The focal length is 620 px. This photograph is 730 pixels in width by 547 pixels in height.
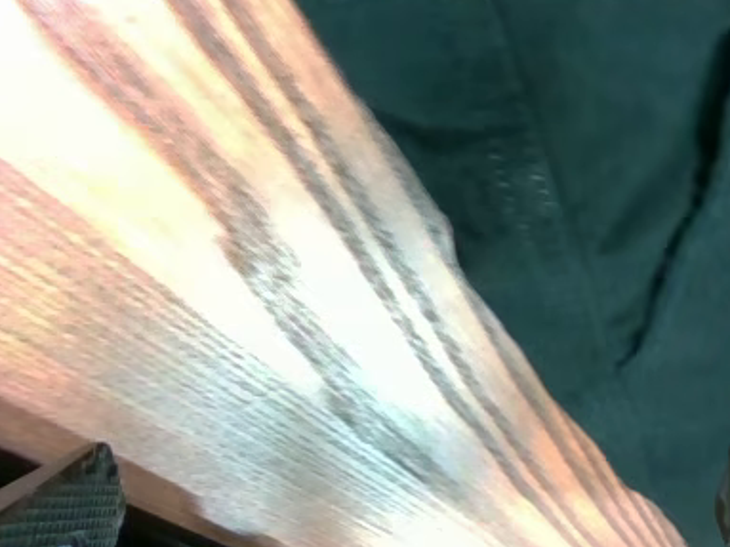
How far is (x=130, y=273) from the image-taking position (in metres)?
0.150

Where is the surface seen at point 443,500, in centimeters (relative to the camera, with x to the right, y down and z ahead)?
(3.1, 9.0, 24.5)

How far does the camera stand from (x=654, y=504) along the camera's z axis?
0.895 feet

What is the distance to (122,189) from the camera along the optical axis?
0.134 metres

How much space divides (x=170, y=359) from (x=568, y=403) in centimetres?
12.9

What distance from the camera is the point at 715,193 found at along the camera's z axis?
0.493ft

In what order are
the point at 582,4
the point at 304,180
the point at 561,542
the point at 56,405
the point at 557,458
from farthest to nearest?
the point at 561,542
the point at 557,458
the point at 56,405
the point at 304,180
the point at 582,4

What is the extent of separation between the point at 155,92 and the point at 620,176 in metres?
0.104

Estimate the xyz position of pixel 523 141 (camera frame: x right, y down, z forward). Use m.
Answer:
(0.035, -0.029, 0.134)

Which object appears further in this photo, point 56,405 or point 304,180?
point 56,405

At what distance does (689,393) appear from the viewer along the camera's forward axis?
213 mm

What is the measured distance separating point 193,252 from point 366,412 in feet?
0.266

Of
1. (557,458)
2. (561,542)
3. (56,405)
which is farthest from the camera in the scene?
(561,542)

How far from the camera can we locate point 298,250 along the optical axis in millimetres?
150

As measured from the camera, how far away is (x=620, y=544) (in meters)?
0.299

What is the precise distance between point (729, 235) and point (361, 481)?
0.148 metres

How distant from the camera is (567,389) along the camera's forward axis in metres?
0.203

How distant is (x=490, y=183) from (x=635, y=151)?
35 mm

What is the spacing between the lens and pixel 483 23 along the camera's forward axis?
11.6 centimetres

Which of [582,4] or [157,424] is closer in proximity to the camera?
[582,4]

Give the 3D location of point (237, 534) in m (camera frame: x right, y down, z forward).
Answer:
(-0.048, 0.100, 0.244)
